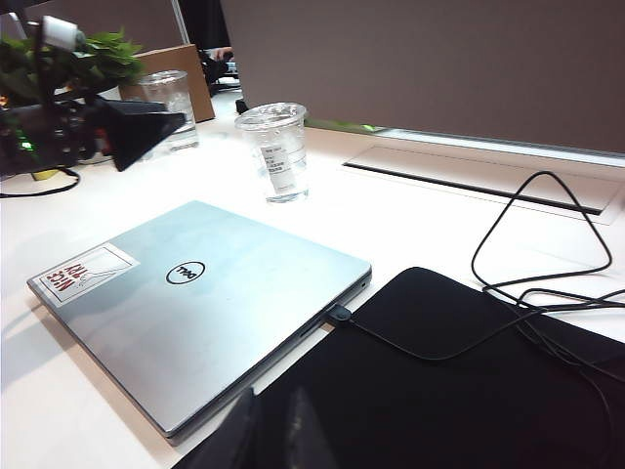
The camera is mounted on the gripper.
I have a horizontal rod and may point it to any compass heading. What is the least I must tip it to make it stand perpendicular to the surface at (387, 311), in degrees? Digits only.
90

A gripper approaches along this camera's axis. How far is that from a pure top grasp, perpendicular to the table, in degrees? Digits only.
61

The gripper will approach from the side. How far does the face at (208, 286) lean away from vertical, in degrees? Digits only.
89

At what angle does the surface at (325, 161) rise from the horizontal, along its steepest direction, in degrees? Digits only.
0

